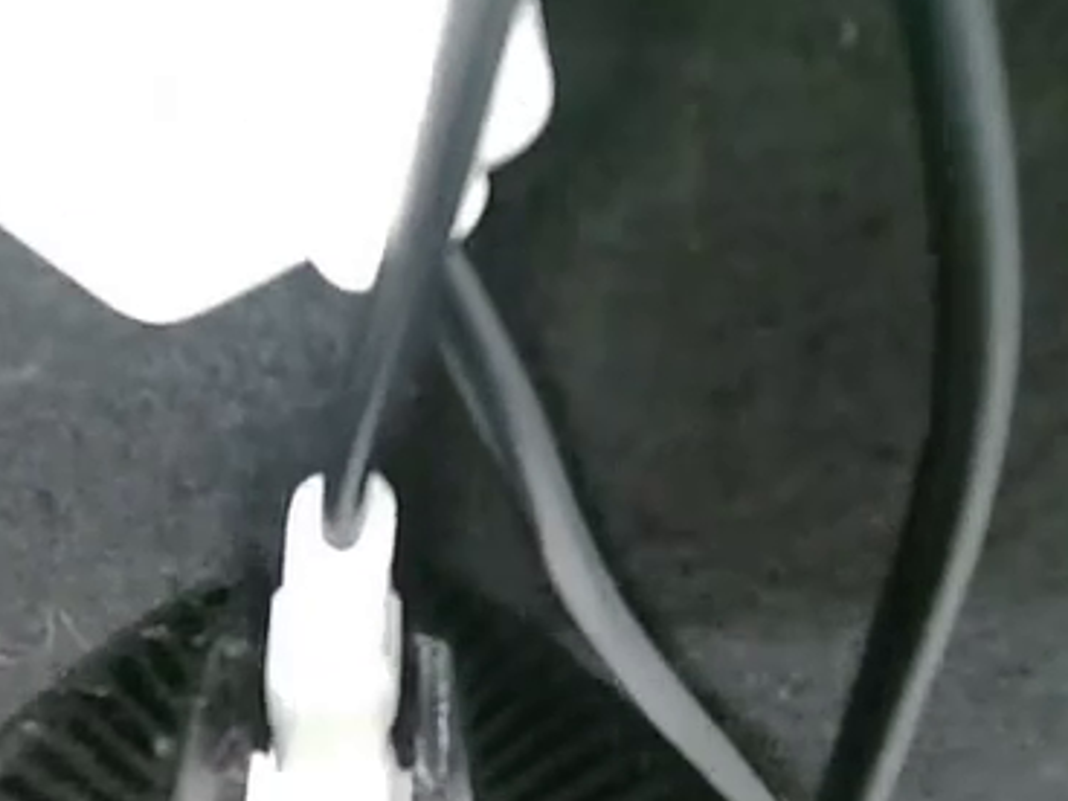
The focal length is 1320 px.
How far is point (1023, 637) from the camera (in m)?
0.119
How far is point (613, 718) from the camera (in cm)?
10.5
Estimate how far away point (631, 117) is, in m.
0.084
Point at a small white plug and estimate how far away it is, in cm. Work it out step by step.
Pixel: (332, 680)
Edge pixels: (265, 676), (401, 676)
Apparent span = 401 - 265 = 136 px
Actual span ~ 1.2 cm
Depth = focal length * actual span / apparent span = 1320 * 1.2 / 136 = 11.6 cm
